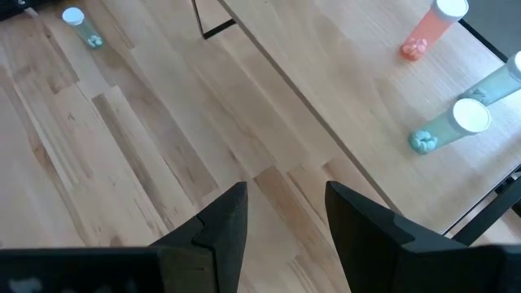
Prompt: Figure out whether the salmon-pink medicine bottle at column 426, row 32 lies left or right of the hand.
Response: Easy: right.

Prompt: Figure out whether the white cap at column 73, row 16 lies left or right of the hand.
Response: Easy: left.

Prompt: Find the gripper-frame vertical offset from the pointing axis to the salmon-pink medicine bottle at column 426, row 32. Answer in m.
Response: 0.069 metres up.

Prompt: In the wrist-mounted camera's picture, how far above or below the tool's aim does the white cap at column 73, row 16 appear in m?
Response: Approximately 0.099 metres up.

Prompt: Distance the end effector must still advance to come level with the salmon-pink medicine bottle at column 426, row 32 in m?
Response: Around 0.159 metres forward.

